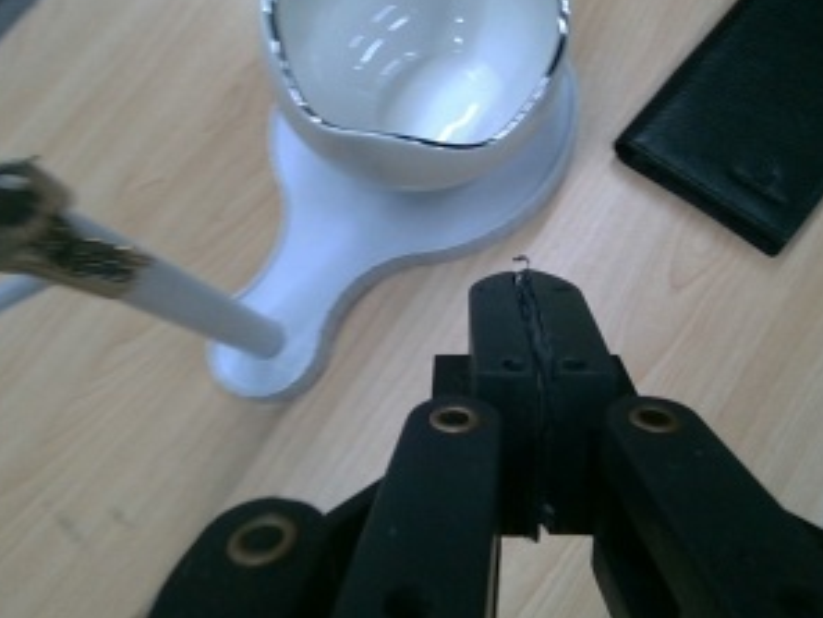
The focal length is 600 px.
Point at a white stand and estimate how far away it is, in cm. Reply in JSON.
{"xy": [347, 250], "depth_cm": 30.2}
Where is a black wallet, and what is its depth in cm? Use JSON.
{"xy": [816, 87], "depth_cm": 29.0}
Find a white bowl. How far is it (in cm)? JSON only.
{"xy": [417, 59], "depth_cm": 32.4}
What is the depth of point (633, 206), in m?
0.300
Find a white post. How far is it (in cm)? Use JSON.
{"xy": [184, 300], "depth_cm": 22.1}
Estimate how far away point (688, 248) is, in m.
0.288
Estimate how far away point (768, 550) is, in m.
0.052
